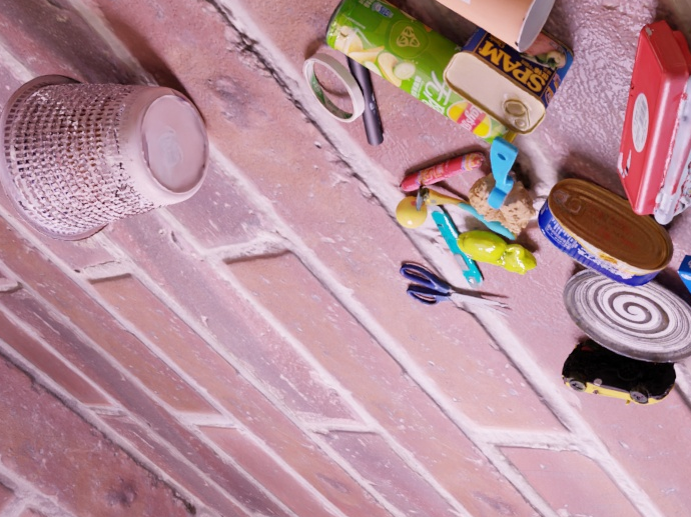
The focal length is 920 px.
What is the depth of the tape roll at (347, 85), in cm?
104.3
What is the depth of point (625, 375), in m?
1.177
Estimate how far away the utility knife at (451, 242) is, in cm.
119.5
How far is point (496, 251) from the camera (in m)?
1.128
